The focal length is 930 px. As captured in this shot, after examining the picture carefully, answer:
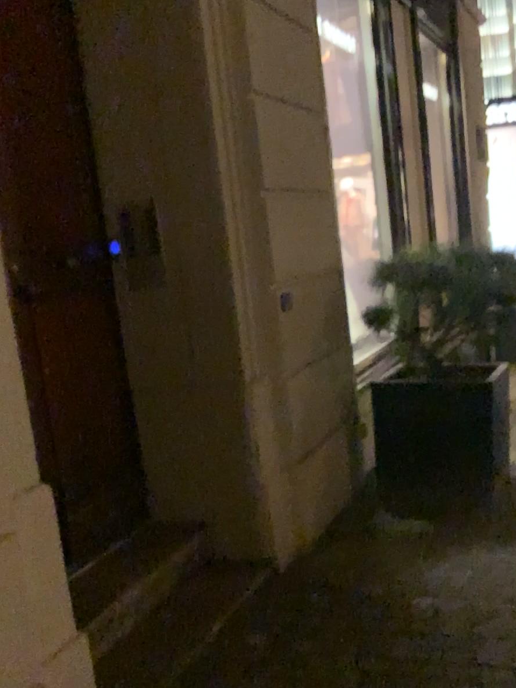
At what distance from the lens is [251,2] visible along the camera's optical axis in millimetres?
3916

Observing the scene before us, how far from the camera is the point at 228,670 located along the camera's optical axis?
9.32 feet

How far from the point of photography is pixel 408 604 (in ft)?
10.6

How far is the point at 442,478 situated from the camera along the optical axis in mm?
4575

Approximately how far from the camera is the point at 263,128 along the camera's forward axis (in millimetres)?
3978

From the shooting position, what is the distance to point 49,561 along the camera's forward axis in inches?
89.9

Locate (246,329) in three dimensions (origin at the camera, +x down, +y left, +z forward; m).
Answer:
(-0.06, 0.05, 3.78)

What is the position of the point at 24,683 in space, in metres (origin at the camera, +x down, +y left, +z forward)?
(0.77, 0.53, 2.12)

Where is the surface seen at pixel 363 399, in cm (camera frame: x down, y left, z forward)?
(28, -53, 467)

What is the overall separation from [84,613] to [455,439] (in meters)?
2.15

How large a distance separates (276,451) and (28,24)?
186 cm

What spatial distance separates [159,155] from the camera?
12.1 feet

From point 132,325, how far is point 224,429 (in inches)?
22.3

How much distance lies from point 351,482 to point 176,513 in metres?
1.15

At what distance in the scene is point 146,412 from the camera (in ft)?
12.7

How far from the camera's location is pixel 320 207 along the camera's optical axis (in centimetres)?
466

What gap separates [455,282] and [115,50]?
2.02 metres
